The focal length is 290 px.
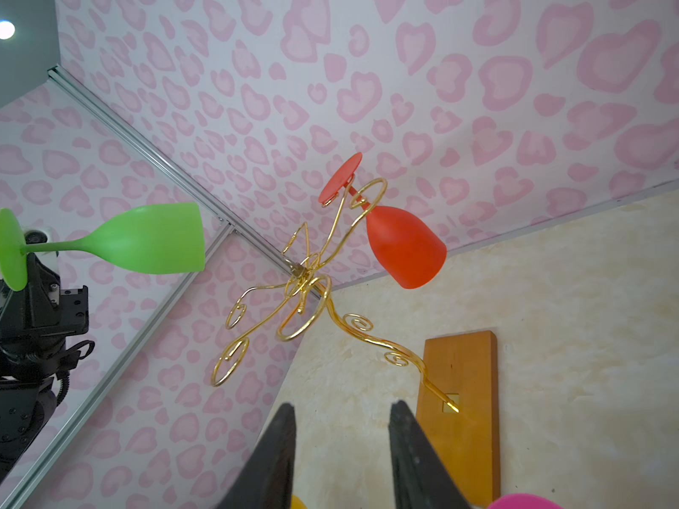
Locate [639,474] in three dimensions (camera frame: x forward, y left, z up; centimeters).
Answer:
(26.8, -28.4, -19.5)

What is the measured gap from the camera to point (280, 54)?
51.7 centimetres

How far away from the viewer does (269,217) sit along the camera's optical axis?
88.7 cm

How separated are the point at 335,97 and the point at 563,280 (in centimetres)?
47.6

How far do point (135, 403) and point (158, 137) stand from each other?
66.9 cm

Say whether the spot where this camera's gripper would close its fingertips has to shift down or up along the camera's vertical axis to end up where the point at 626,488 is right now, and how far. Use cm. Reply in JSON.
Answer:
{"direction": "down", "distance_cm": 15.6}

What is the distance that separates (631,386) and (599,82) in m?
0.350

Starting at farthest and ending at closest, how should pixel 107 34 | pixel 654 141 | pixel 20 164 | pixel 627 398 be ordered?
pixel 20 164 → pixel 107 34 → pixel 654 141 → pixel 627 398

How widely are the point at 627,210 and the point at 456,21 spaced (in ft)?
1.168

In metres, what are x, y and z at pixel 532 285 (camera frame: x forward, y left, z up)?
(0.460, -0.312, -0.047)

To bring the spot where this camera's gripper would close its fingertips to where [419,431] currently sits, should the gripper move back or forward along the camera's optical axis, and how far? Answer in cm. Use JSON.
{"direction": "back", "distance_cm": 1.8}

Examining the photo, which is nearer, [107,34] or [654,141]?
[654,141]

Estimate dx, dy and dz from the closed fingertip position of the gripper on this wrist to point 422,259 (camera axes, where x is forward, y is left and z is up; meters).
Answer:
(0.274, -0.108, 0.045)

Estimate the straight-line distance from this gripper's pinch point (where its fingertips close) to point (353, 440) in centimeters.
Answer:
52.5

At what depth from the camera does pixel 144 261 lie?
0.315 metres

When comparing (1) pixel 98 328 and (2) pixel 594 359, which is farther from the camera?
(1) pixel 98 328

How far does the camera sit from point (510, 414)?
0.374 meters

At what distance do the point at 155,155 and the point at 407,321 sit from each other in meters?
0.832

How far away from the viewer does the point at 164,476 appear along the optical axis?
2.328ft

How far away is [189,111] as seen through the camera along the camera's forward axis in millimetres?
702

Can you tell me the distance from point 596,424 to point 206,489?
2.882ft

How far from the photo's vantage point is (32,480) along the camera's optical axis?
57.1 cm

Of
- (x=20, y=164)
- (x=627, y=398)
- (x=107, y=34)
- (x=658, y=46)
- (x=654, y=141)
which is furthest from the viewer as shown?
(x=20, y=164)

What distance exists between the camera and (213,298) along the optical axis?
87.6cm

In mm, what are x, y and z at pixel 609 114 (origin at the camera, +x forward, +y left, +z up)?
(392, -370, 179)

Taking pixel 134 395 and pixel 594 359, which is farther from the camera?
pixel 134 395

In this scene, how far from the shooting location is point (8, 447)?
337mm
